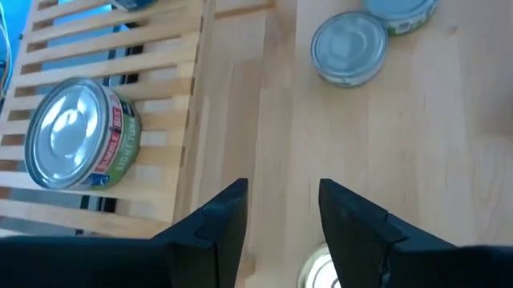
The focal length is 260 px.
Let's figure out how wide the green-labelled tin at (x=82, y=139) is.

That'd be about 92mm.

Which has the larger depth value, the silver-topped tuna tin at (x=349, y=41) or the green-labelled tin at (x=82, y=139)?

Looks like the silver-topped tuna tin.

